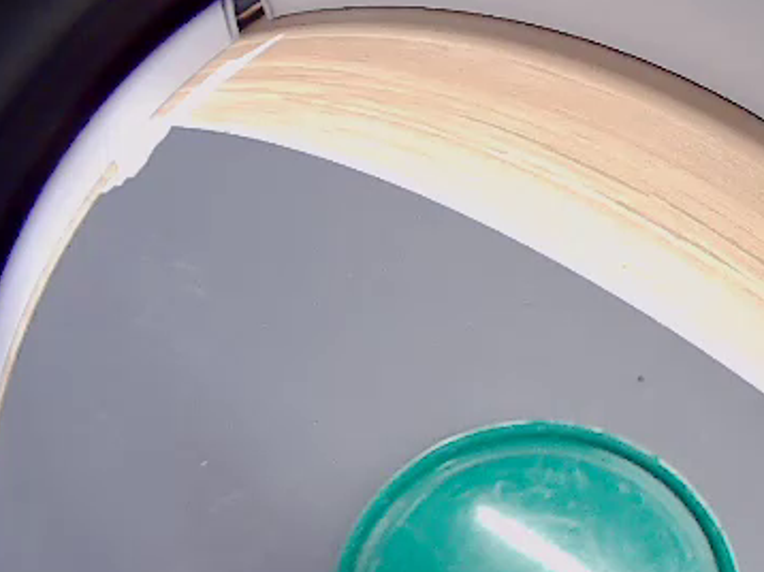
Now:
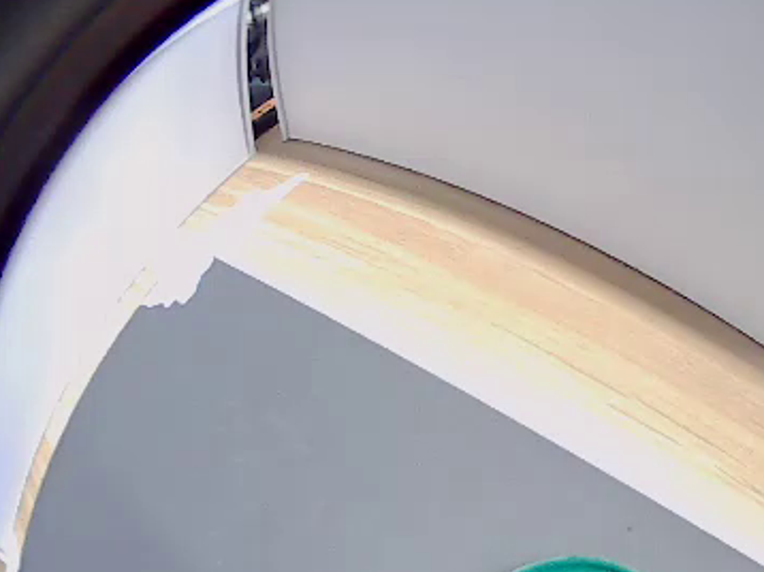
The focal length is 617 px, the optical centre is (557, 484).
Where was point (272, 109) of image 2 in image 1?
[258, 7]
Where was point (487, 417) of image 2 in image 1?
[433, 219]
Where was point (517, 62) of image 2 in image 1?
out of view
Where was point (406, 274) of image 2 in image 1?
[360, 85]
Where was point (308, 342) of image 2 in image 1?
[233, 173]
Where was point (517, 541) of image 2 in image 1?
[457, 393]
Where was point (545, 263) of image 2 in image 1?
[537, 59]
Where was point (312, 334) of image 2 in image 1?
[240, 163]
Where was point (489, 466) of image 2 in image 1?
[427, 284]
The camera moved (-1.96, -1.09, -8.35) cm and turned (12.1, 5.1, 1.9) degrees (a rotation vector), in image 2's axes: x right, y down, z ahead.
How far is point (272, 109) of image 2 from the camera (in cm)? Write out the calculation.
Same point in image 1: (258, 7)
Lens distortion: too large to triangulate
Estimated depth ≈ 28.8 cm
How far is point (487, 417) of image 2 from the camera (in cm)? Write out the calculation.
Same point in image 1: (433, 219)
Lens distortion: too large to triangulate
Estimated depth ≈ 22.8 cm
